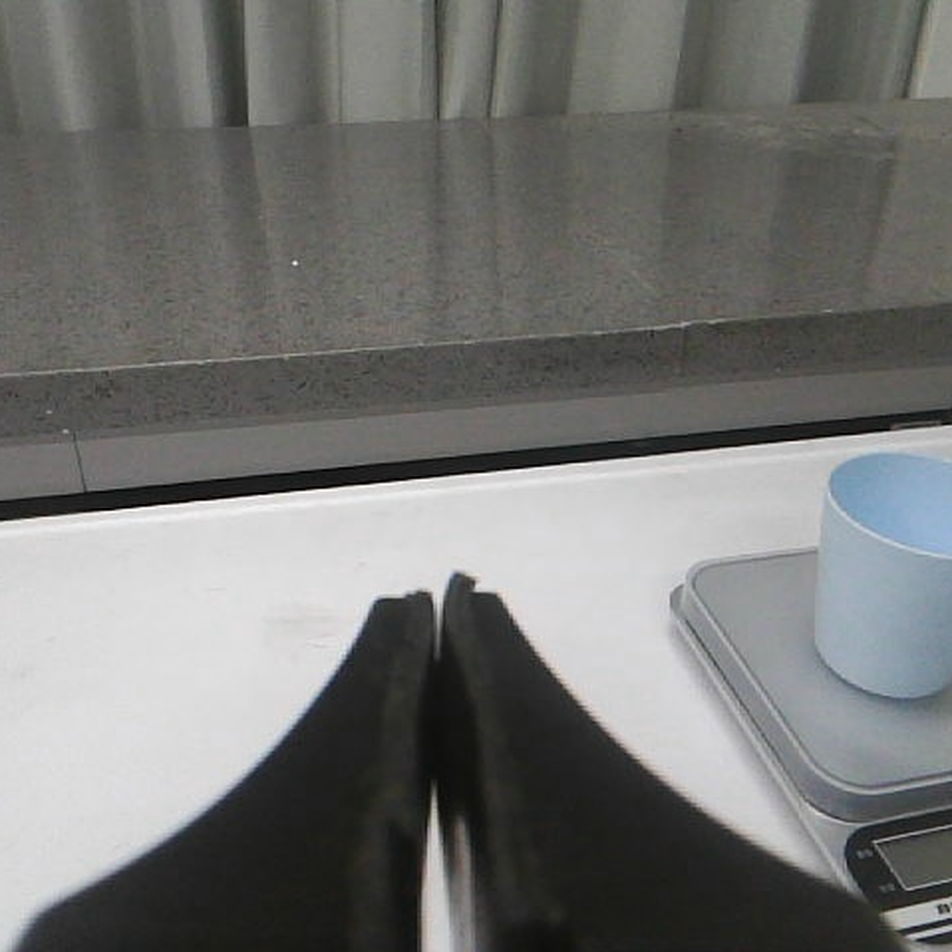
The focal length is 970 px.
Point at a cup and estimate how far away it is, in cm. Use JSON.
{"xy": [921, 597], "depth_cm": 37.2}
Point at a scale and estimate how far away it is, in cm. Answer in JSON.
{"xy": [931, 799], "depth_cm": 37.4}
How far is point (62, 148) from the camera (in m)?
1.020
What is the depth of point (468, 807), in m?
0.088
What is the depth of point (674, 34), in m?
1.160
